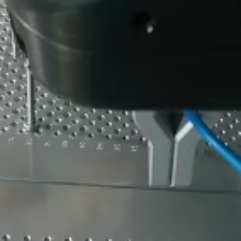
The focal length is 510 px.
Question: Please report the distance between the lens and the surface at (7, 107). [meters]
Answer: Its depth is about 0.614 m.

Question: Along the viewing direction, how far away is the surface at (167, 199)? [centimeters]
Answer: It's roughly 55.0 cm from the lens.

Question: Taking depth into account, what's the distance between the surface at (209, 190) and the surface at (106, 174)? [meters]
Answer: Straight line: 0.116 m.

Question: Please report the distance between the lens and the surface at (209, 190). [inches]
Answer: That's 22.2 in.

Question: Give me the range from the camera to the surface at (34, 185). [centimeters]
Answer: It's roughly 54.2 cm from the lens.

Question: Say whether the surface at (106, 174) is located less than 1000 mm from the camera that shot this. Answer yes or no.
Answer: Yes

